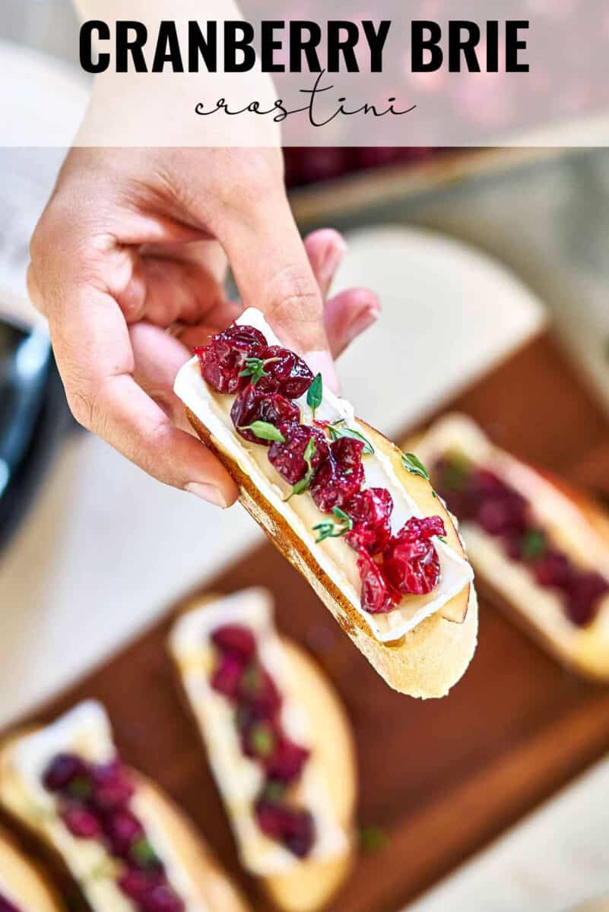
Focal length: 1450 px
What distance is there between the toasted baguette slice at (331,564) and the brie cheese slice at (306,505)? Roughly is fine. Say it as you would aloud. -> fourteen millimetres
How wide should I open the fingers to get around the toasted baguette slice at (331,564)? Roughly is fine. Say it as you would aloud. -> thirty-five millimetres
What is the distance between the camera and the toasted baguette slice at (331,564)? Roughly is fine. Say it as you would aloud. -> three hundred twenty-five millimetres
